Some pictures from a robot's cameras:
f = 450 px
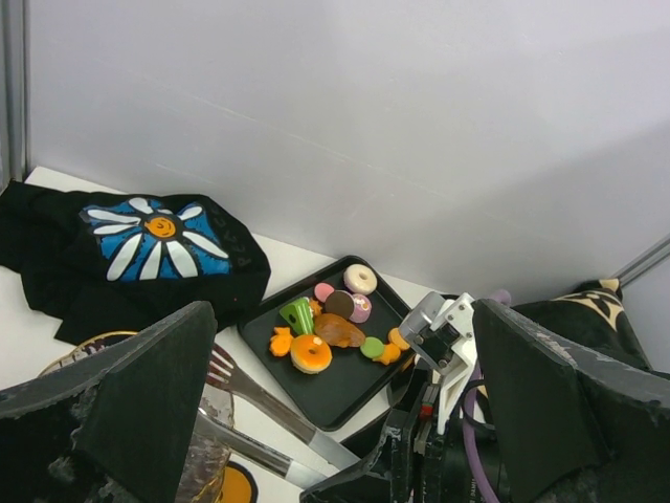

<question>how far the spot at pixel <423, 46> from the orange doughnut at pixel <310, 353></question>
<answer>19.6 inches.</answer>
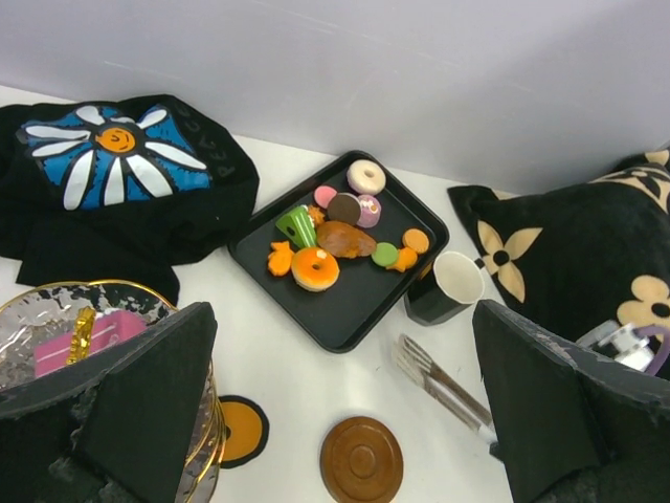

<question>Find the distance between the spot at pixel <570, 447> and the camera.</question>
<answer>3.3 inches.</answer>
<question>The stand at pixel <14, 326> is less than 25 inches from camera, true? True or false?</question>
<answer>True.</answer>
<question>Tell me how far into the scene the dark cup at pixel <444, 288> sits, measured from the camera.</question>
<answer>24.1 inches.</answer>
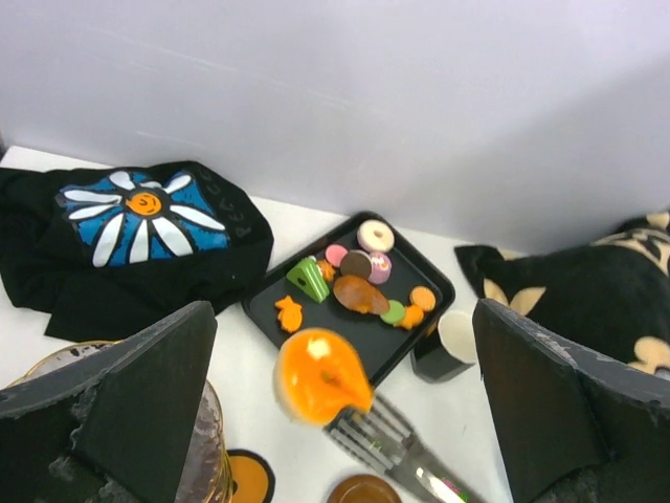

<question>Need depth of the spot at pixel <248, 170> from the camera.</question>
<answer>30.1 inches.</answer>
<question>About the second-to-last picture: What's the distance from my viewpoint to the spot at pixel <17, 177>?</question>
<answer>20.2 inches.</answer>
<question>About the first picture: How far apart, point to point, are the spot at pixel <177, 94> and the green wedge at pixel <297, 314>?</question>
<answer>15.6 inches.</answer>
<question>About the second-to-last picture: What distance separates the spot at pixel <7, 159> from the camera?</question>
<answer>20.9 inches.</answer>
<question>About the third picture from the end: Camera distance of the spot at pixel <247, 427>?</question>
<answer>25.4 inches.</answer>
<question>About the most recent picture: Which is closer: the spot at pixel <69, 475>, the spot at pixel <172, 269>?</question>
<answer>The spot at pixel <69, 475>.</answer>
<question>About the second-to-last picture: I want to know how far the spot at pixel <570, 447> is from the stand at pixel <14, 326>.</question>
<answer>13.0 inches.</answer>
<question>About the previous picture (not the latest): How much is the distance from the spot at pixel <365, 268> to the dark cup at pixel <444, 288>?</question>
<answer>5.8 inches.</answer>
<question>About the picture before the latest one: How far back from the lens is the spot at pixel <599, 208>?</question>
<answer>28.2 inches.</answer>
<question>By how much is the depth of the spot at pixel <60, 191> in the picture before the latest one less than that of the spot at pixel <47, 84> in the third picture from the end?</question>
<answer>5.3 inches.</answer>
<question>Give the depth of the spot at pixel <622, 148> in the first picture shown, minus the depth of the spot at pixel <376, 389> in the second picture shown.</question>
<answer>5.6 inches.</answer>
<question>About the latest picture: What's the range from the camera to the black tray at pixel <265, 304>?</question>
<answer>27.4 inches.</answer>
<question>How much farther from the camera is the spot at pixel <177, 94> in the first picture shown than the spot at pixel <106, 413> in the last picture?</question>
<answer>23.9 inches.</answer>
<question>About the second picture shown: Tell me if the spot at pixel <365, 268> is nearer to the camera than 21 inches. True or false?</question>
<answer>False.</answer>
